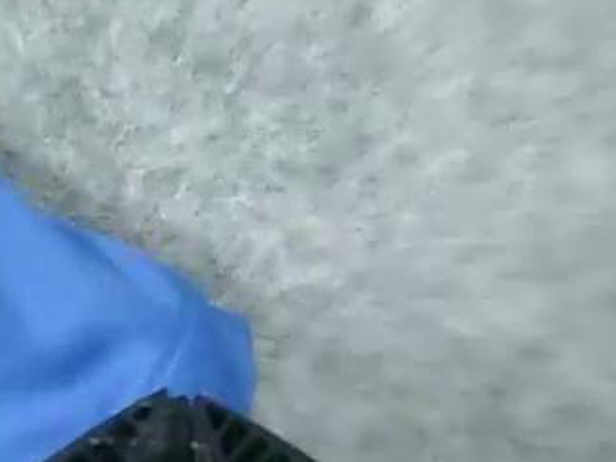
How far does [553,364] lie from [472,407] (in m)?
0.017

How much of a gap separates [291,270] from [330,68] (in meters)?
0.034

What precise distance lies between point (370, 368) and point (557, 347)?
0.035 metres

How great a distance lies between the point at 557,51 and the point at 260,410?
0.080 meters

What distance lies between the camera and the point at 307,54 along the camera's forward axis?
14.5 cm

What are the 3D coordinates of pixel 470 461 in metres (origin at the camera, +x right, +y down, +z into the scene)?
(0.031, 0.044, 0.167)

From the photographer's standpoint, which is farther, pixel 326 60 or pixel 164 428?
pixel 326 60

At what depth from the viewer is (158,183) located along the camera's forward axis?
145 millimetres

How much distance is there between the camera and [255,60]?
14.4 cm

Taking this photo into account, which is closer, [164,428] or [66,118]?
[164,428]

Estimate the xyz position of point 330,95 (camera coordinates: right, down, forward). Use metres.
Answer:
(0.004, -0.022, 0.147)

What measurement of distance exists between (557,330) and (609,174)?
29mm

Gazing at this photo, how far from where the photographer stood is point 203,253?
0.149 meters

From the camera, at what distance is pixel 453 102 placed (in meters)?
0.151

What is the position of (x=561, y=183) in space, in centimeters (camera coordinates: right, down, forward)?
(4.4, -0.8, 15.8)

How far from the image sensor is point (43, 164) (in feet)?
0.461

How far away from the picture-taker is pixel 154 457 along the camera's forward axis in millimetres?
114

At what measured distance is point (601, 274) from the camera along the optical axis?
163mm

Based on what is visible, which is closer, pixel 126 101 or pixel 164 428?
pixel 164 428

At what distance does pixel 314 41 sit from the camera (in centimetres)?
14.5

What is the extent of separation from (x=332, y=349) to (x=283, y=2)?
60 millimetres
